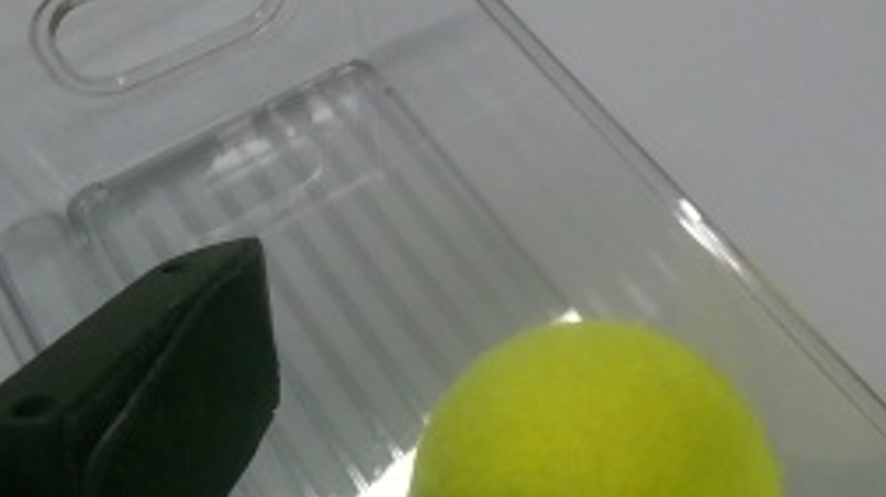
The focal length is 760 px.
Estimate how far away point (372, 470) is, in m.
0.176
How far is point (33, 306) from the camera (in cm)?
18.7
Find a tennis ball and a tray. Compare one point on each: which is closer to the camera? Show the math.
Tennis ball: at (597, 484), depth ≈ 11.5 cm
Tray: at (218, 64), depth ≈ 22.4 cm
Comparison: 11.5 < 22.4
Closer: tennis ball
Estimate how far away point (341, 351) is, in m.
0.188
